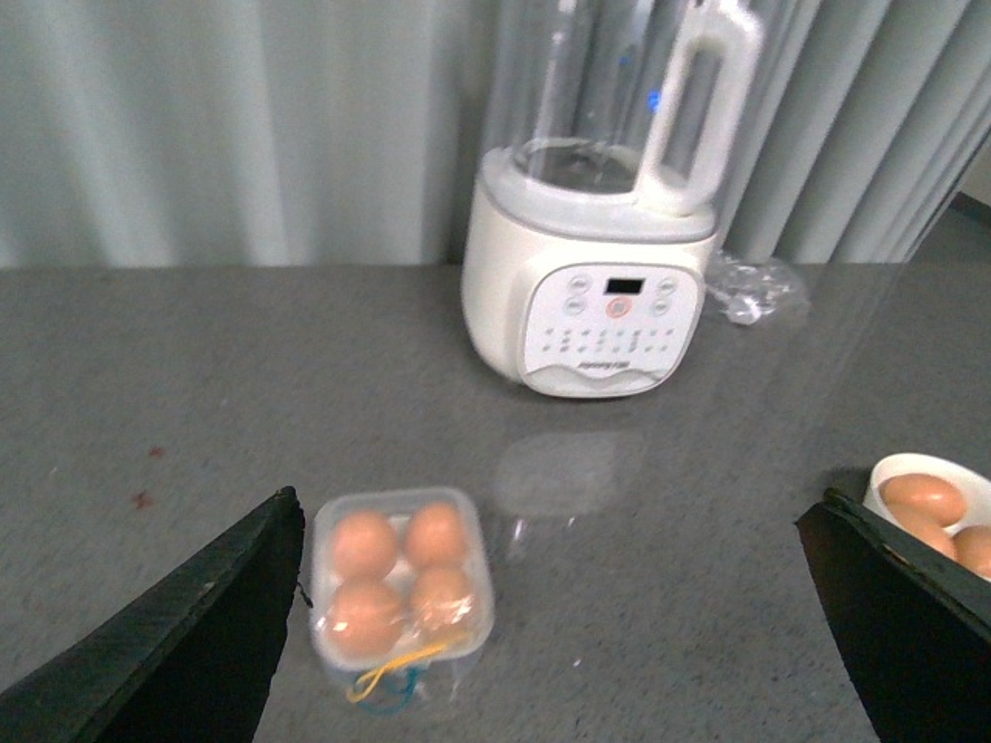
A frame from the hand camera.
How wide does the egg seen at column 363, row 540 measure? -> 3.7 cm.
